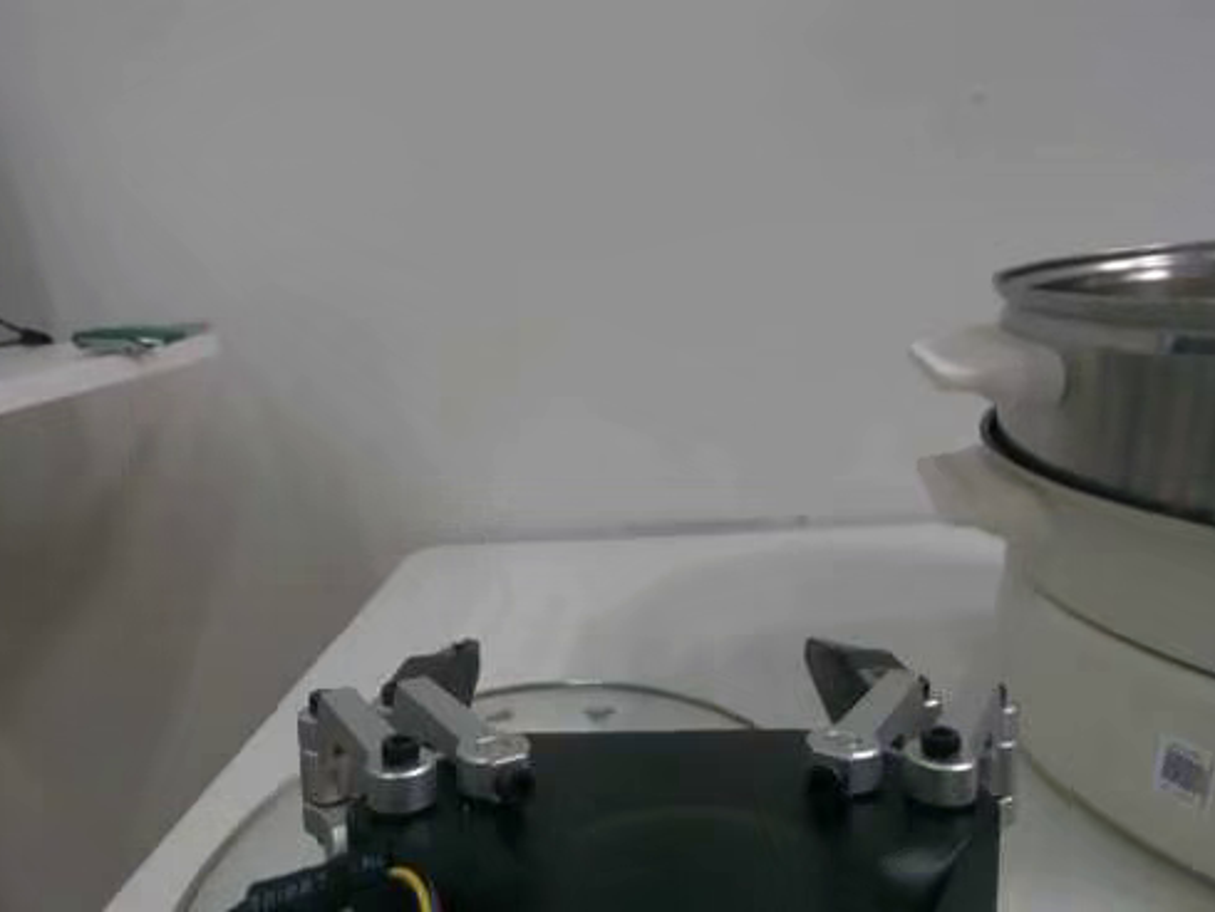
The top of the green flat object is 0.226 m above the table.
